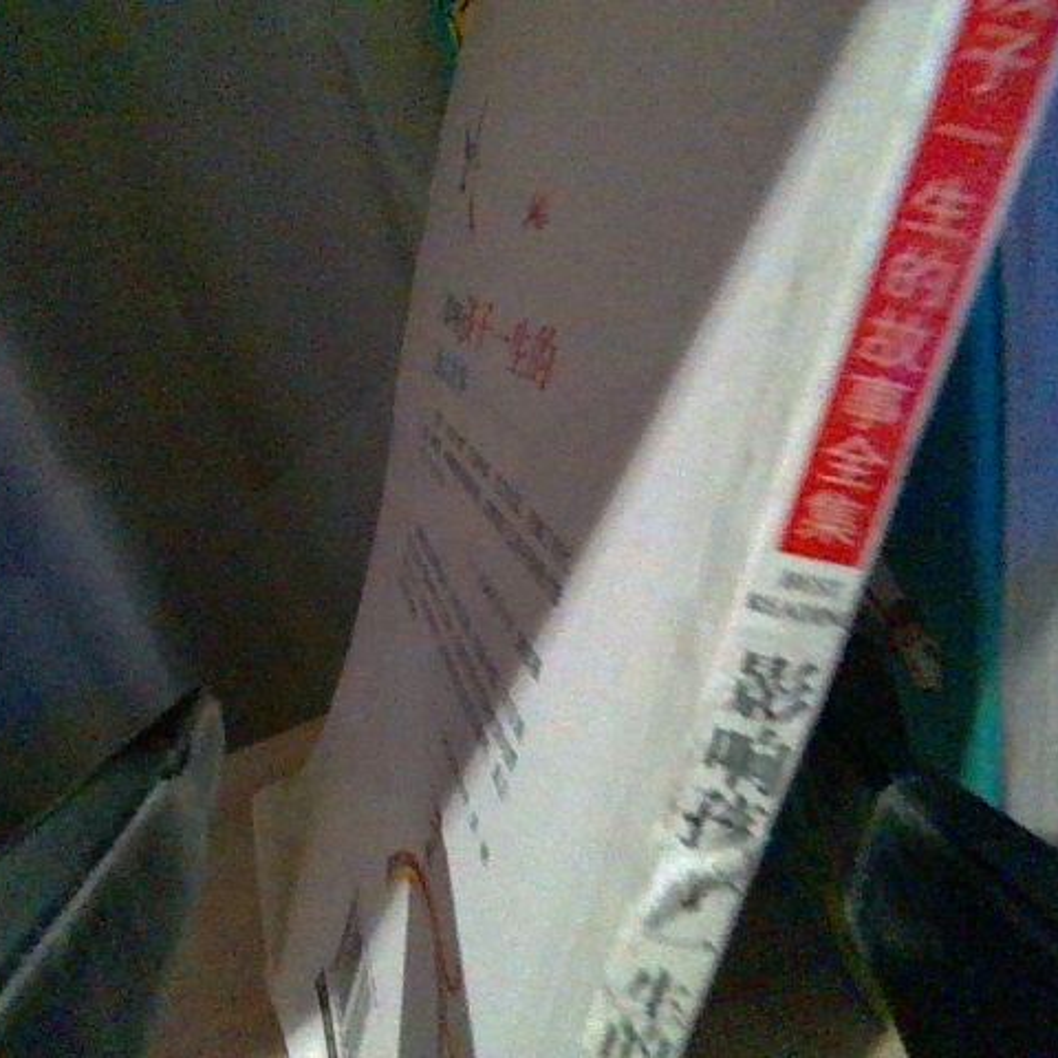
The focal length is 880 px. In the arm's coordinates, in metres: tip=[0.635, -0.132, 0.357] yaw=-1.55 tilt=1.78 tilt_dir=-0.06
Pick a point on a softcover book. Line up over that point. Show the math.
Softcover book: pixel (651, 574)
Going straight down, the gripper lands at: (505, 726)
Gap right in the picture ≈ 0.017 m
Gap up in the picture ≈ -0.022 m (measured parallel to the ground, though from here the point appears above the landing spot)
Picture right, in the arm's axes = (cos(yaw), sin(yaw)) = (cos(-1.55), sin(-1.55)) = (0.021, -1.000)
Picture up, in the arm's axes = (-sin(yaw), cos(yaw)) = (1.000, 0.021)
Move = gap right × picture right + gap up × picture up = 0.017 × (0.021, -1.000) + (-0.022) × (1.000, 0.021) = (-0.022, -0.017) m
New position = tip + move = (0.635, -0.132) + (-0.022, -0.017) = (0.613, -0.149) m
Distance to move = √((-0.022)² + (-0.017)²) = 0.028 m
Lined up to begin with (within 0.02 m)? 0.028 ≥ 0.02, so no
